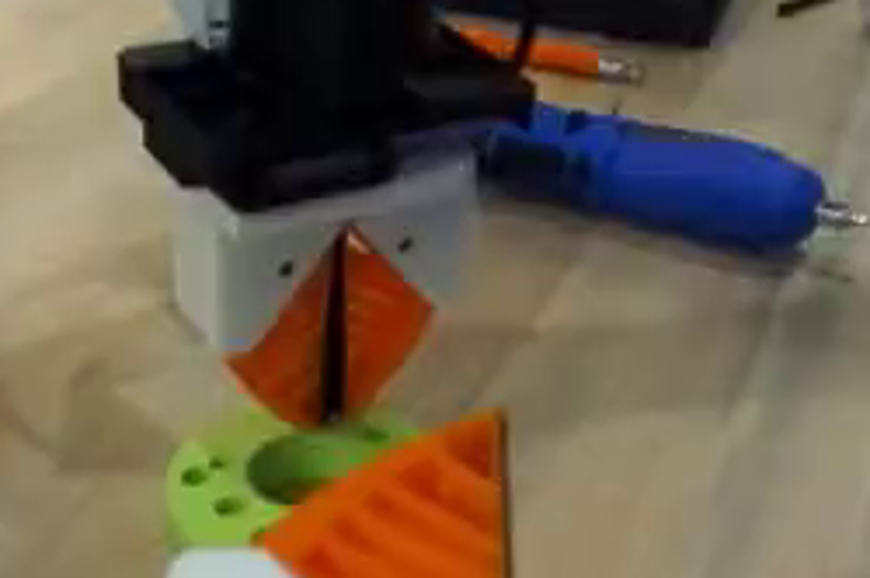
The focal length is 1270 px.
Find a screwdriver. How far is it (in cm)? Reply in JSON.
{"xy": [697, 186], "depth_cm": 55.4}
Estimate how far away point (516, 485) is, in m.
0.434
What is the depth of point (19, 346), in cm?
48.8
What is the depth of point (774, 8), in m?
0.842
